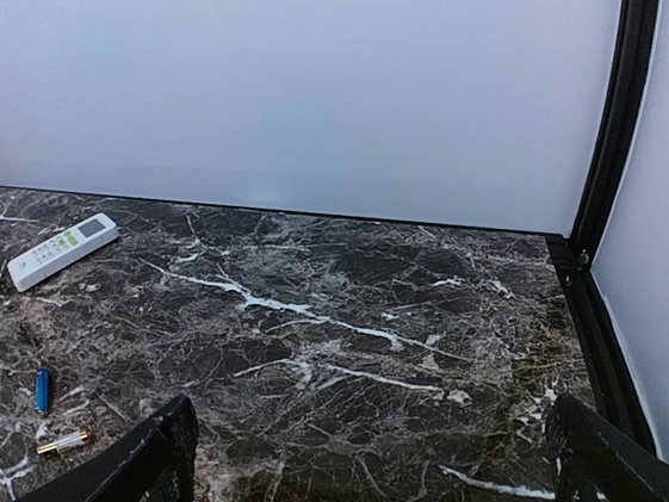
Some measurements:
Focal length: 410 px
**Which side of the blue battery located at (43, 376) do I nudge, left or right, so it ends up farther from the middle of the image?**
right

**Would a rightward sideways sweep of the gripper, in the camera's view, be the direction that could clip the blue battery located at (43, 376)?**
no

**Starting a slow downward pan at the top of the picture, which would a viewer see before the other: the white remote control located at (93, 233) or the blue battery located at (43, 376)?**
the white remote control

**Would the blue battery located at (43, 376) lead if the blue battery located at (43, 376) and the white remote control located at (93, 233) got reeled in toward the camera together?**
yes

